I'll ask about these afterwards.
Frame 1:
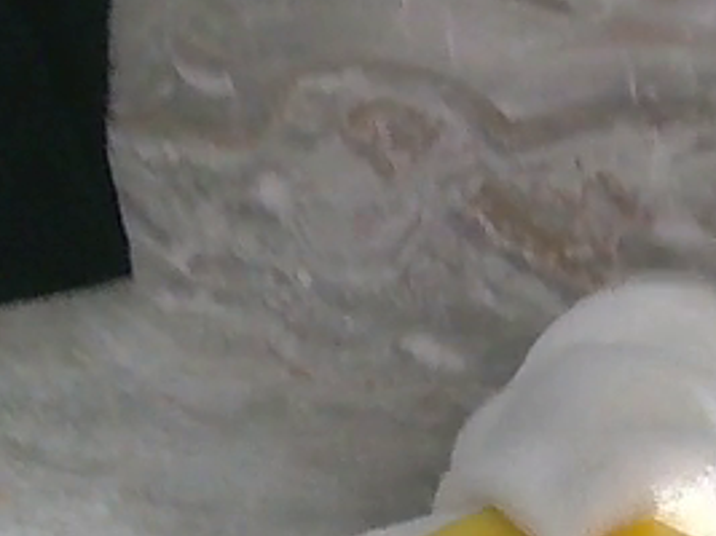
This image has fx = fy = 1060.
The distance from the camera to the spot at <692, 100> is 58.5 centimetres.
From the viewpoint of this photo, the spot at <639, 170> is 56.2 centimetres away.
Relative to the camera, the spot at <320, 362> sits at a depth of 50.1 centimetres.
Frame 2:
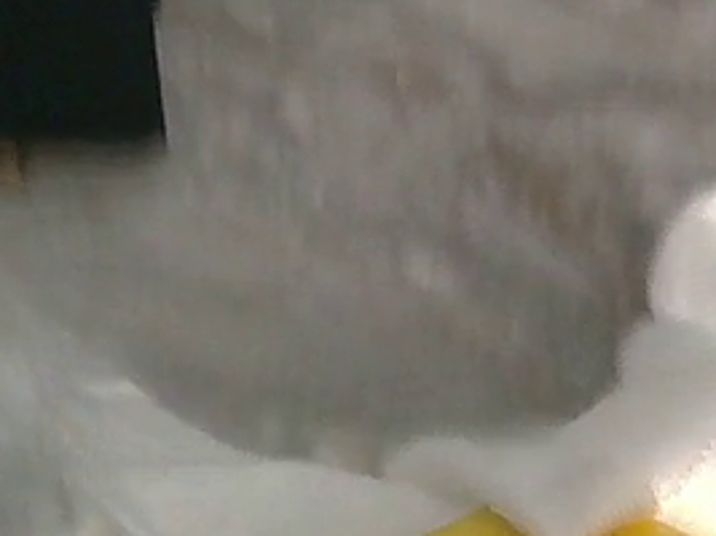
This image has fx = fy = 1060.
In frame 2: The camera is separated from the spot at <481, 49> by 61.2 centimetres.
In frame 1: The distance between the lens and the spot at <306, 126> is 54.3 centimetres.
